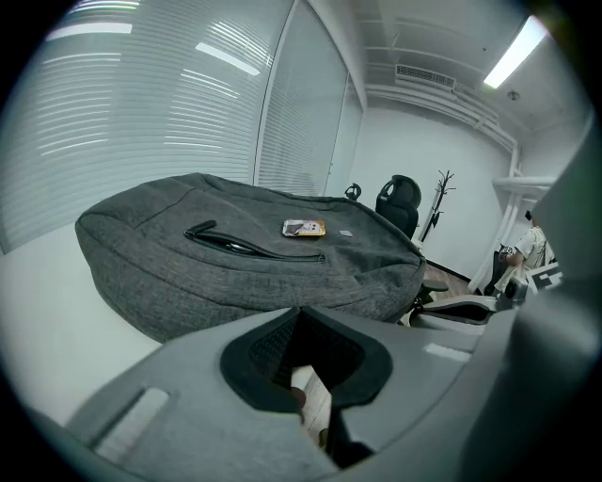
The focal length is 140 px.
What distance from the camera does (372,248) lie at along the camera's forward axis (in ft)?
0.68

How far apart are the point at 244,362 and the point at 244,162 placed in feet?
2.52

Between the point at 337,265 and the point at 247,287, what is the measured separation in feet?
0.35

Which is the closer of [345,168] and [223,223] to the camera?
[223,223]

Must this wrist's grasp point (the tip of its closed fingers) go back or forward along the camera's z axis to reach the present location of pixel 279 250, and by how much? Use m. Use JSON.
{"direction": "forward", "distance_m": 0.070}

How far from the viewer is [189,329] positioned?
2.53 inches

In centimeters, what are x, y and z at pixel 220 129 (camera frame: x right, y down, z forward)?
(-32.6, -46.5, 45.4)

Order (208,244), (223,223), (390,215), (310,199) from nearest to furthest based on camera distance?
(208,244)
(223,223)
(310,199)
(390,215)

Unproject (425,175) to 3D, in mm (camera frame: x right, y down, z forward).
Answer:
(2132, -1112, 1800)

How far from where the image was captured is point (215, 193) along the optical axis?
25.8 centimetres

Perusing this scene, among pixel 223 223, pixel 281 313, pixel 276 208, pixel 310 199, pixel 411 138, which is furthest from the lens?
pixel 411 138

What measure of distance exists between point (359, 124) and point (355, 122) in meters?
0.34

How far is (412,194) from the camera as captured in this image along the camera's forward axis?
0.61 metres

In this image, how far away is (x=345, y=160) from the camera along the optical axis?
184.2 cm

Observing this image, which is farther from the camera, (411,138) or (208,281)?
(411,138)

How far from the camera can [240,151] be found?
1.899ft

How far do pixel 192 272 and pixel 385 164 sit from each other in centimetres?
281.0

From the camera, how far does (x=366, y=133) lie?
197.5 centimetres

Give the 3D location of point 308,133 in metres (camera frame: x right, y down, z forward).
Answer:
(0.075, -0.842, 0.947)

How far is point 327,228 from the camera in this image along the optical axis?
0.25 metres

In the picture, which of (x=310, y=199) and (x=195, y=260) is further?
(x=310, y=199)

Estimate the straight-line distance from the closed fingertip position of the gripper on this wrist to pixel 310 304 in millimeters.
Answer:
3

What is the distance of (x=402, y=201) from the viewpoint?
646mm

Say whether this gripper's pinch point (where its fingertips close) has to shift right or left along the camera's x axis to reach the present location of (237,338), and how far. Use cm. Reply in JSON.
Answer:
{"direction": "left", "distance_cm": 4.0}

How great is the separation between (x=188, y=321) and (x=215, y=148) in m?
0.66

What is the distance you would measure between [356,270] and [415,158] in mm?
2871

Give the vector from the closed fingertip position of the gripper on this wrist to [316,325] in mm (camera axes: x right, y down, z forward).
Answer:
(3, 1, -26)
